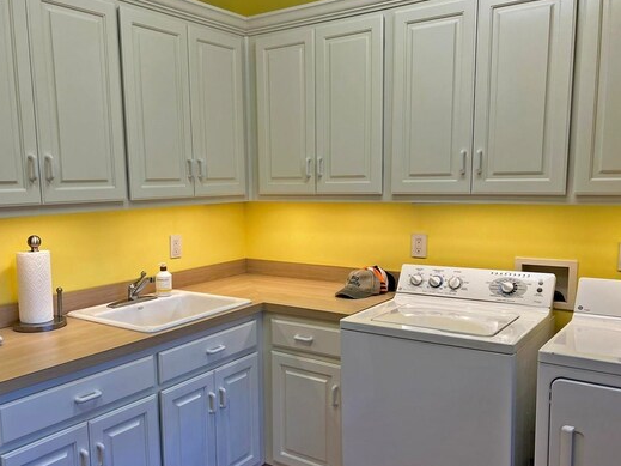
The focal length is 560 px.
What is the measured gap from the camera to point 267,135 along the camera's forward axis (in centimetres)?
285

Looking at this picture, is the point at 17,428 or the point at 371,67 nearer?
the point at 17,428

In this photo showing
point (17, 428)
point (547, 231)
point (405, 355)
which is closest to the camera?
point (17, 428)

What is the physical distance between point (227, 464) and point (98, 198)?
1.27m

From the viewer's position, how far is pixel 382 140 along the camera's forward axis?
8.27 ft

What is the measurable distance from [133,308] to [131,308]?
0.05 ft

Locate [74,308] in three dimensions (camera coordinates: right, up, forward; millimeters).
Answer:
(-1033, -330, 2403)

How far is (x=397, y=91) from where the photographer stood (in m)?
2.45

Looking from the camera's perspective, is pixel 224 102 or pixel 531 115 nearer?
pixel 531 115

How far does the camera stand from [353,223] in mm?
2969

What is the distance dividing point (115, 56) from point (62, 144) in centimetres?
43

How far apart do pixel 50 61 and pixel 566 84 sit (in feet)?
6.12

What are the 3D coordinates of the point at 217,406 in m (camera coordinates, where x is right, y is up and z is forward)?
(-0.40, -0.74, 2.35)

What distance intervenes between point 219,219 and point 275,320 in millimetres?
865

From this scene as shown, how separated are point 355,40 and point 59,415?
1.93 m

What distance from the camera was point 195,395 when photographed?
2.24 metres

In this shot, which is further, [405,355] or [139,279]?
[139,279]

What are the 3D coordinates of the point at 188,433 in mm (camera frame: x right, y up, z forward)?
(-492, -805, 2212)

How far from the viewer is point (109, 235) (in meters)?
2.56

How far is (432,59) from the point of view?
236 centimetres

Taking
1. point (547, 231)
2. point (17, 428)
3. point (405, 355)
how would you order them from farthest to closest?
point (547, 231) > point (405, 355) > point (17, 428)

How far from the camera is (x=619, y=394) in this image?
5.53ft

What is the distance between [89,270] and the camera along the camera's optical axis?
8.10 ft
